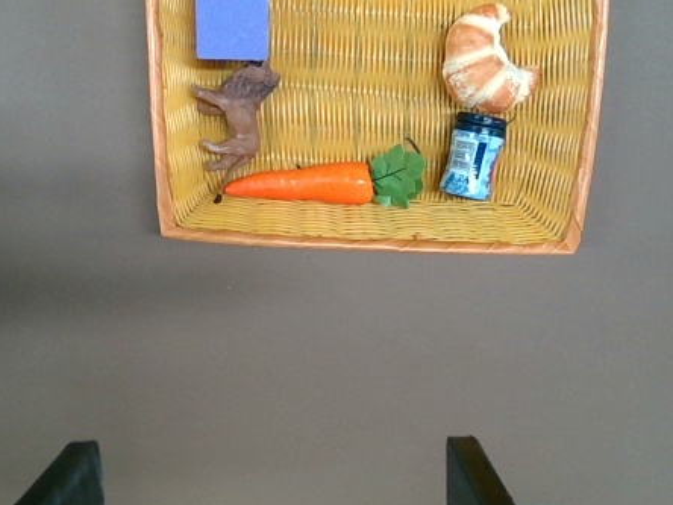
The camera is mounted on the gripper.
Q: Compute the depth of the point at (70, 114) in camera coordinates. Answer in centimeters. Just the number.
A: 54.3
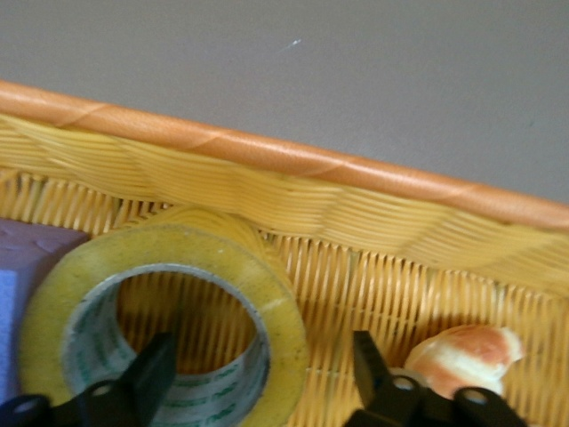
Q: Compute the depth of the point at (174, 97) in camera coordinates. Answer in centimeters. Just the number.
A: 18.3
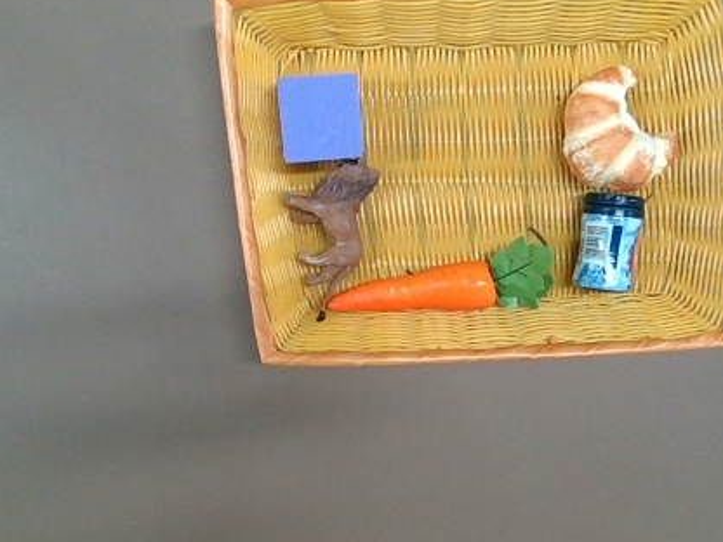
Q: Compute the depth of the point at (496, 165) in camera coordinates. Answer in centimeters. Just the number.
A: 57.4
